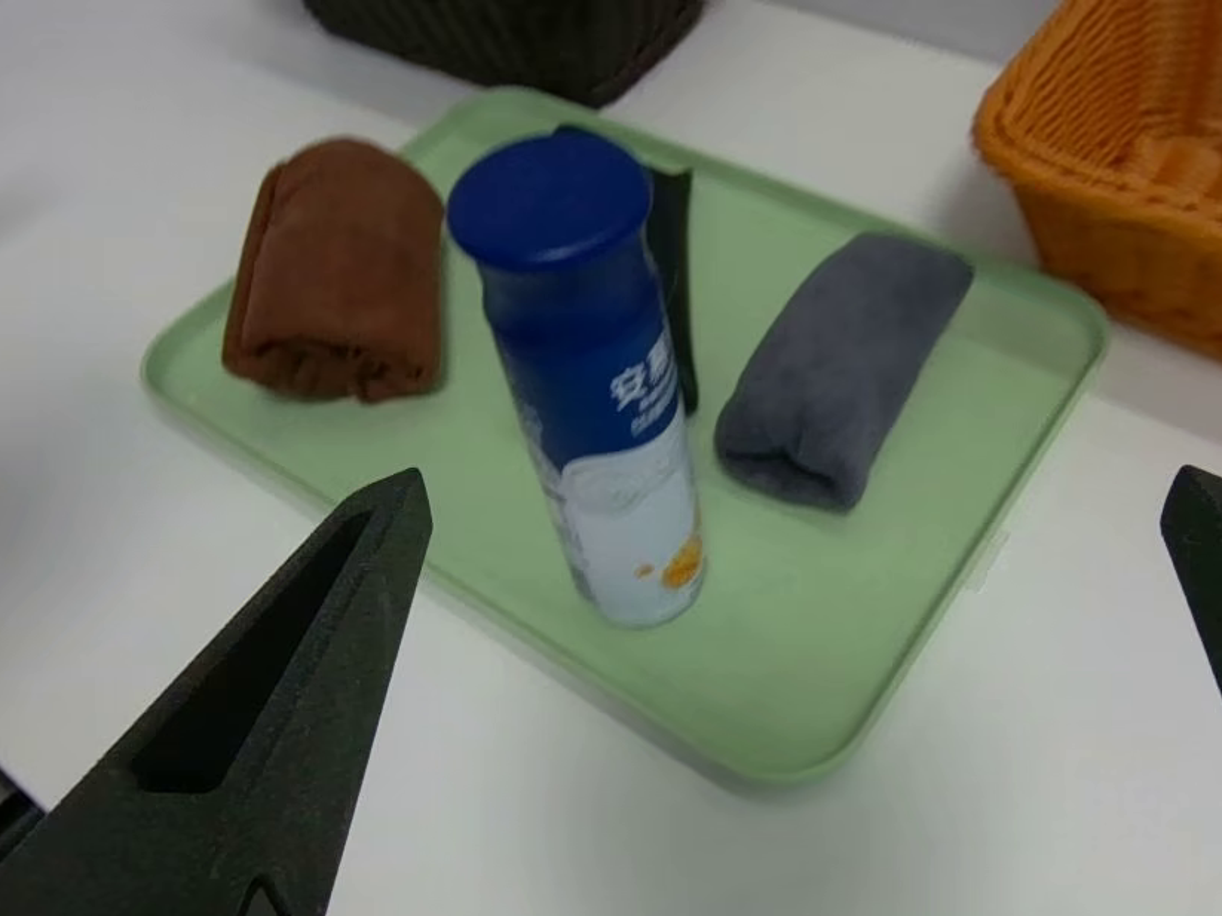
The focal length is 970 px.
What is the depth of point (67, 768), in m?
0.35
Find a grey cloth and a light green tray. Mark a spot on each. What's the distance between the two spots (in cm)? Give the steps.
Grey cloth: at (838, 361), depth ≈ 36.2 cm
Light green tray: at (765, 677), depth ≈ 34.9 cm
Gap across the image ≈ 12.0 cm
Depth gap = 36.2 - 34.9 = 1.3 cm
Total distance = √(gap across the image² + depth gap²) = √(12.0² + 1.3²) = 12.1 cm
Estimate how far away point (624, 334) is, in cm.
24.6
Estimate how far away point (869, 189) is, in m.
0.50
